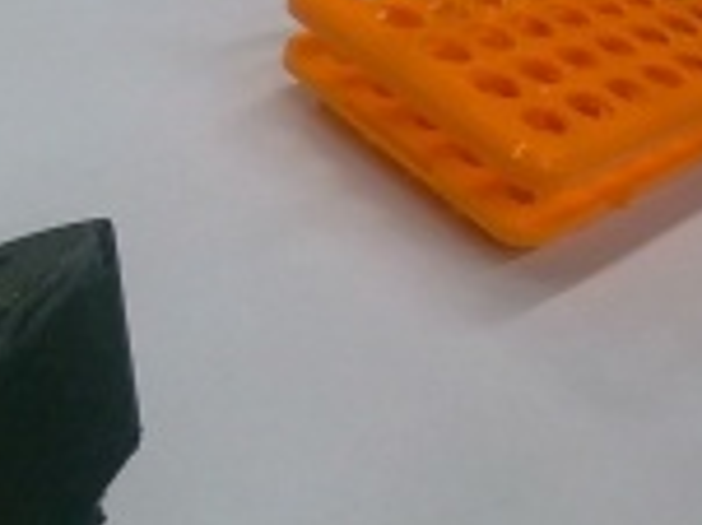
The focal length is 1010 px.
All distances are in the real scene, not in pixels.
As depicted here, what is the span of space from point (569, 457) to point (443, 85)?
12.0 cm

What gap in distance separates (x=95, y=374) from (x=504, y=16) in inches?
11.69

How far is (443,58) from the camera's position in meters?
0.336

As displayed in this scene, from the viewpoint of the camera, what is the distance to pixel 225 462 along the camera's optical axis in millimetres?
252

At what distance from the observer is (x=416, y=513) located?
0.812ft

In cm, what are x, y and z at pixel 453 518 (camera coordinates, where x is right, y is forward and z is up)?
(2.6, 24.8, -6.3)

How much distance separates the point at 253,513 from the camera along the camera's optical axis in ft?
0.792

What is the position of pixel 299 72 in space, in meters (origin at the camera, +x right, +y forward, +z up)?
(-0.016, 0.362, 0.067)

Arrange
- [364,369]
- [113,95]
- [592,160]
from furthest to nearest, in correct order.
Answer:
[113,95], [592,160], [364,369]

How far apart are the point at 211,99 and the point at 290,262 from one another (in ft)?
0.286

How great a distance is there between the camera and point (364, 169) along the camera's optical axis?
0.354 m

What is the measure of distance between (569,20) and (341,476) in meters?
0.205

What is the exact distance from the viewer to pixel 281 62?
1.302 feet

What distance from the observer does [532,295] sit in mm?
317

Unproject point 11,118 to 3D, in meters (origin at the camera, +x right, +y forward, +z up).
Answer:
(-0.105, 0.340, 0.046)

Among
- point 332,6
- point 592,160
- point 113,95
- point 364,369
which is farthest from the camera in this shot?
point 113,95

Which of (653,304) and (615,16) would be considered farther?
(615,16)

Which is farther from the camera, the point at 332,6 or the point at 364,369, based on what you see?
the point at 332,6

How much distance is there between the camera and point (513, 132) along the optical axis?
0.977 ft

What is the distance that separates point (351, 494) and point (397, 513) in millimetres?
12

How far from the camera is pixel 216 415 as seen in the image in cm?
26.2

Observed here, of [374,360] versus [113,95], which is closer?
[374,360]

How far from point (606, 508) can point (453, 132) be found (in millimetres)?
122
